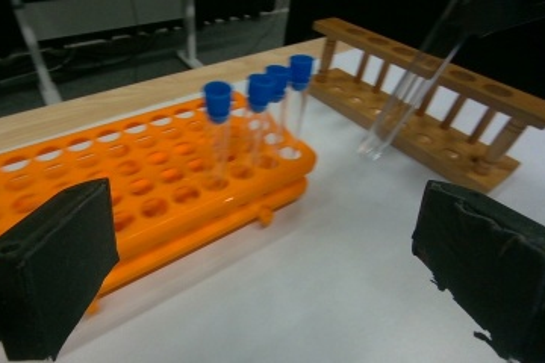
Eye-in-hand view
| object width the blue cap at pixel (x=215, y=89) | 1.3 centimeters |
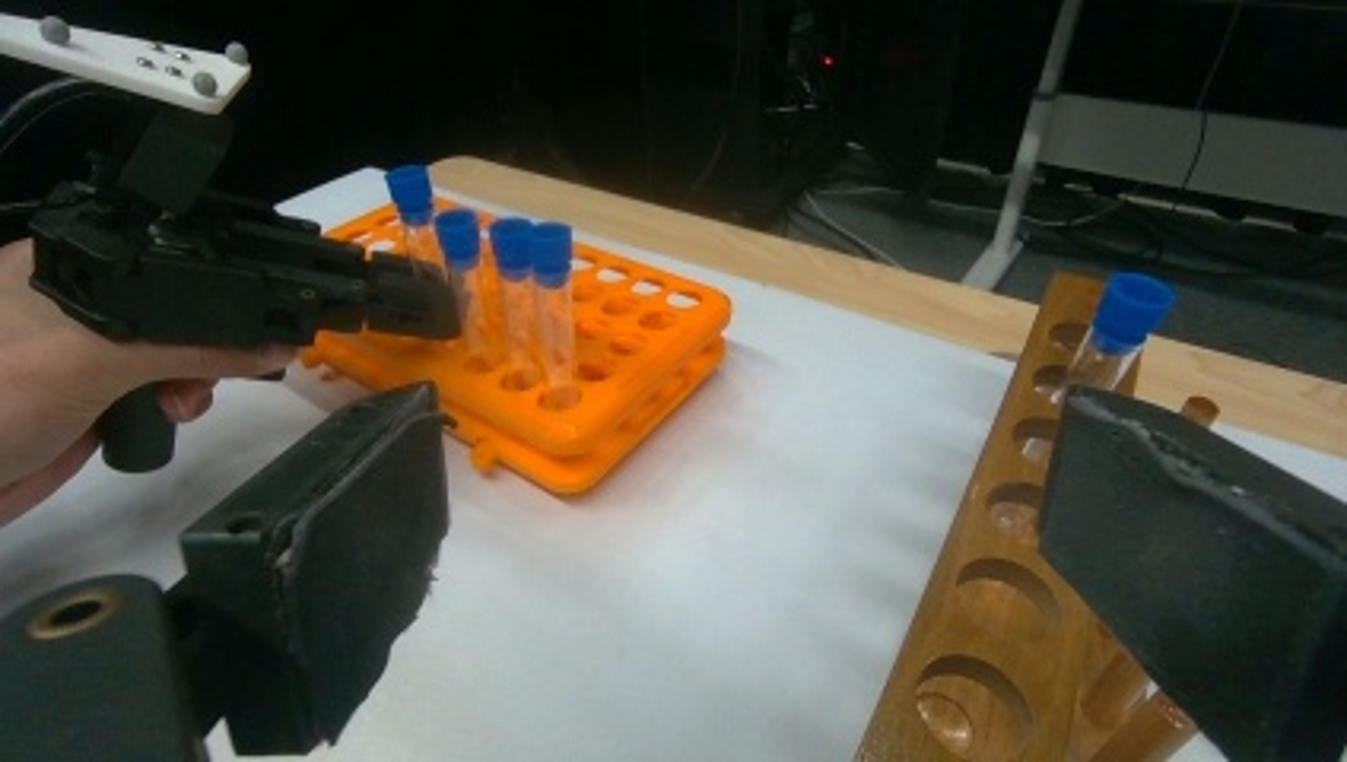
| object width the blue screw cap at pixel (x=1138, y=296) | 1.4 centimeters |
